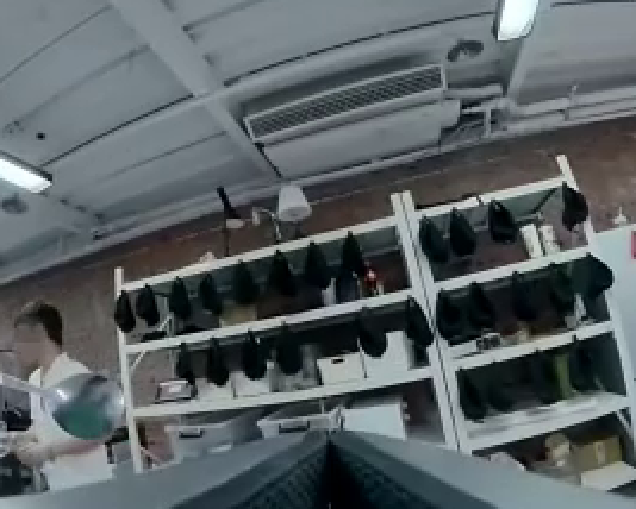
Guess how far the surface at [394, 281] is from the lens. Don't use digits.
Nine feet.
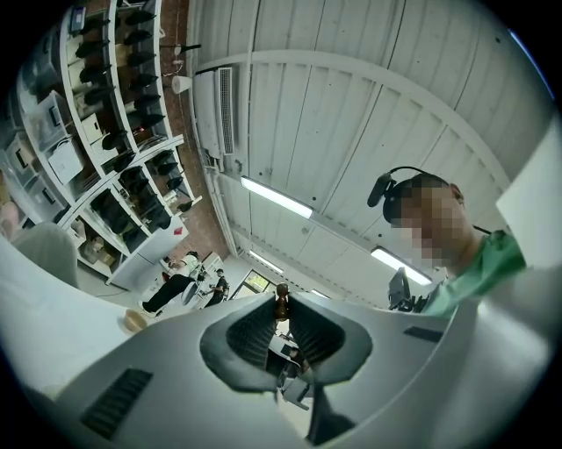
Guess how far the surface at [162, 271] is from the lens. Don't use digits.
Seven feet.
